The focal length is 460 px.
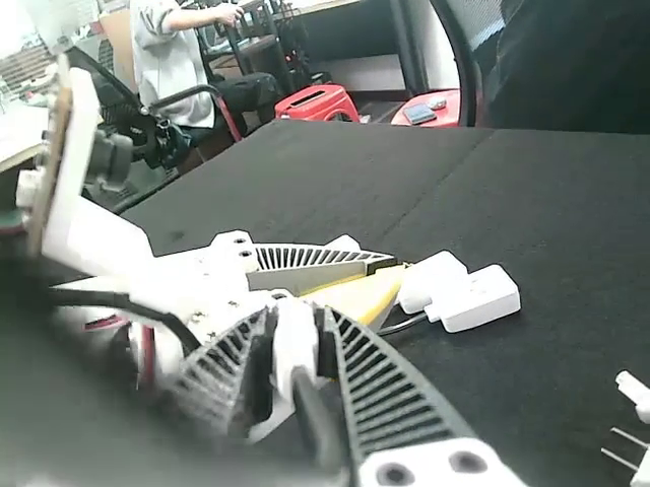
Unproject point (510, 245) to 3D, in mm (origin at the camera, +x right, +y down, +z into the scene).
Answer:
(122, 1, 322)

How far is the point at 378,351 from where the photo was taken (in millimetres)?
103

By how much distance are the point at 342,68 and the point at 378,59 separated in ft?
0.700

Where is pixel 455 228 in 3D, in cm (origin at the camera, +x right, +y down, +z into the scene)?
(9.2, -1.2, 35.3)

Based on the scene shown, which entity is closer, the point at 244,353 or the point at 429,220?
the point at 244,353

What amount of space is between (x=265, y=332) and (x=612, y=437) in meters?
0.183

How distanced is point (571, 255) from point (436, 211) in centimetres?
11.1

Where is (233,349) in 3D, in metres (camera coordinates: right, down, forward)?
(-0.023, 0.024, 0.103)

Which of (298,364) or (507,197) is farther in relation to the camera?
(507,197)

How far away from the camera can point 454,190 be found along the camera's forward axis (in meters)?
0.390

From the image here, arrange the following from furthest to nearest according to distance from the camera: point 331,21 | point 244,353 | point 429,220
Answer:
point 331,21 → point 429,220 → point 244,353

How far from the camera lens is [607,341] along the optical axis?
24.4 cm

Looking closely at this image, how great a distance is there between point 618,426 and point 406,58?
2.149 metres

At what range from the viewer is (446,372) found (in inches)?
10.09

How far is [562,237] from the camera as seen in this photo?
1.021 ft

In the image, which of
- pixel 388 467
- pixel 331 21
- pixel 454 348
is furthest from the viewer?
pixel 331 21

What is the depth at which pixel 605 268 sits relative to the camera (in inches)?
11.09

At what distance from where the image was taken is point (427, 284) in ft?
0.976

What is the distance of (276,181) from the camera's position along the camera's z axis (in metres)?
0.507

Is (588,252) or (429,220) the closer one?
(588,252)

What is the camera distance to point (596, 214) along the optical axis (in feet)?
1.047

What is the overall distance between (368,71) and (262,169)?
1.976m

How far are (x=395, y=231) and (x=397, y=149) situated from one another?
0.429 ft
